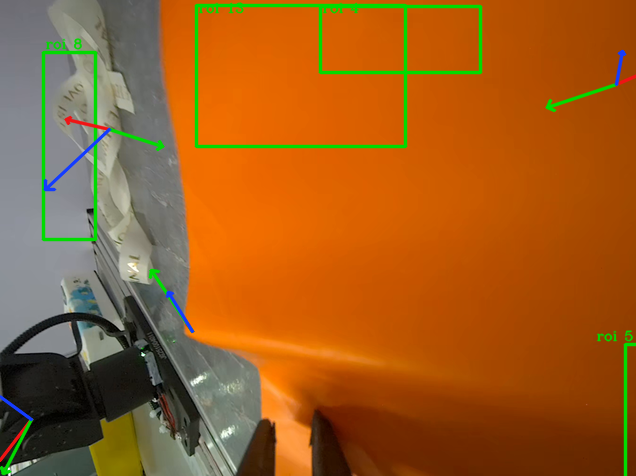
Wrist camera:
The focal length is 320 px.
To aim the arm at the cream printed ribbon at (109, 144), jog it 159 mm to the left and 43 mm up.
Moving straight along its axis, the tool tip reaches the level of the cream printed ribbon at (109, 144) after 233 mm.
